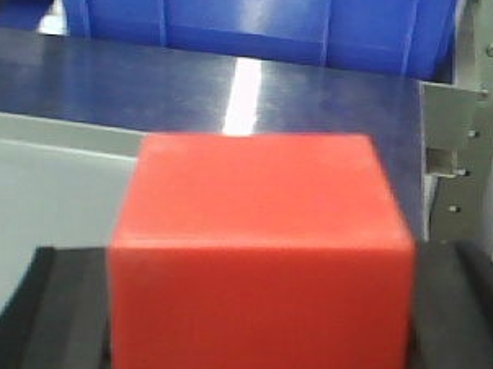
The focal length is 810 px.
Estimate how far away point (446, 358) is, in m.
0.085
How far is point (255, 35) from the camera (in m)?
0.655
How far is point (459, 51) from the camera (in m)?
0.681
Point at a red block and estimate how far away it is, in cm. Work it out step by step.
Pixel: (262, 247)
Opposite edges: (111, 310), (406, 313)
Apparent size = sqrt((406 - 111)^2 + (313 - 310)^2) = 295 px
Real size ≈ 3.1 cm
Depth = focal length * real size / apparent size = 810 * 3.1 / 295 = 8.5 cm
